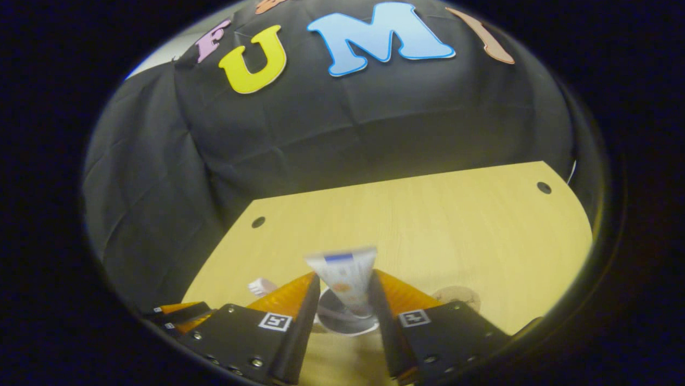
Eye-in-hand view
point [241, 100] depth from viewpoint - 19.8in
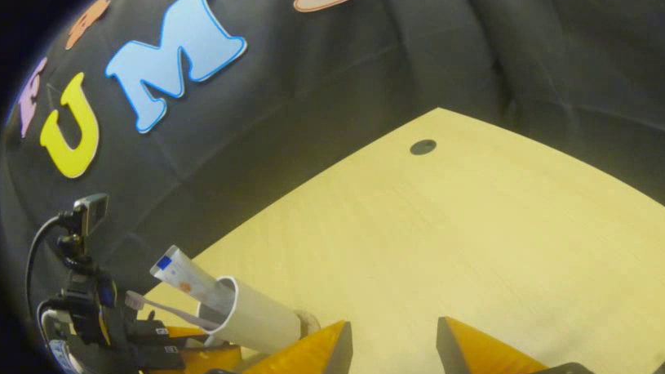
point [211, 86] depth from viewpoint - 20.3in
